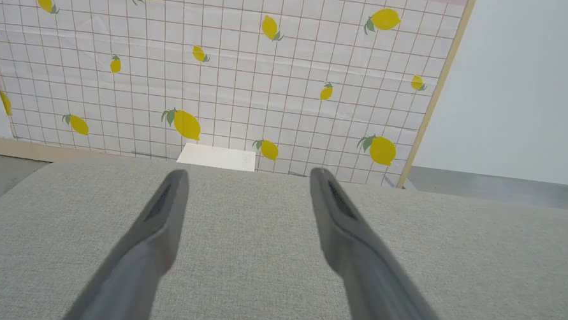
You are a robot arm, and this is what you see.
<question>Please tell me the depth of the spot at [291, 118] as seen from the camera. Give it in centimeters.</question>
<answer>Somewhere near 92.0 centimeters.</answer>
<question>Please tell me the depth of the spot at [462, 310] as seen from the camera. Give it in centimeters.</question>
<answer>Somewhere near 28.2 centimeters.</answer>
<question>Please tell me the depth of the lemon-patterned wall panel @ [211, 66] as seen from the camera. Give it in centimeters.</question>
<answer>Somewhere near 83.1 centimeters.</answer>
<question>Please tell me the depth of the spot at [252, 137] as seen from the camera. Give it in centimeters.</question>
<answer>Somewhere near 94.3 centimeters.</answer>
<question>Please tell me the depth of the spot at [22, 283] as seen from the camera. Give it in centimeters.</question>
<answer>Somewhere near 21.9 centimeters.</answer>
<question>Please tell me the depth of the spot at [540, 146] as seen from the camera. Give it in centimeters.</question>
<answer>Somewhere near 123.7 centimeters.</answer>
